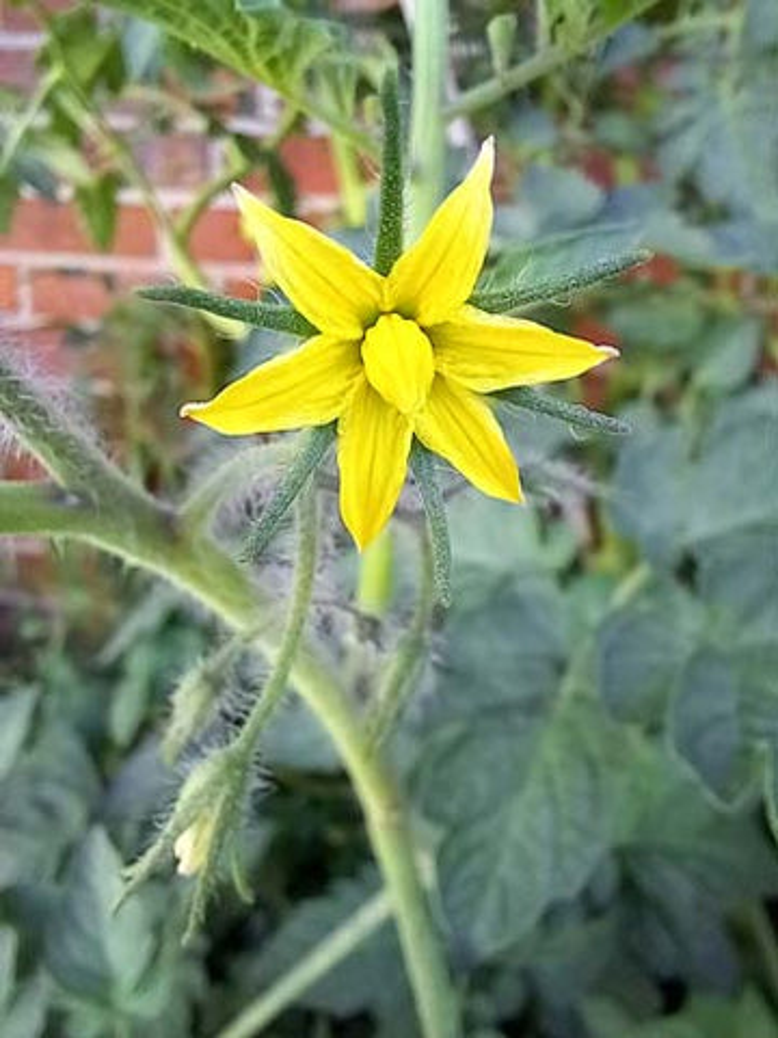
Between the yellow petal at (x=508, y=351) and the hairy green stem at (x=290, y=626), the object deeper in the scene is the hairy green stem.
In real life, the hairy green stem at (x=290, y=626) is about 2.0 cm long.
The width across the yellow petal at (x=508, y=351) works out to 0.4 cm.
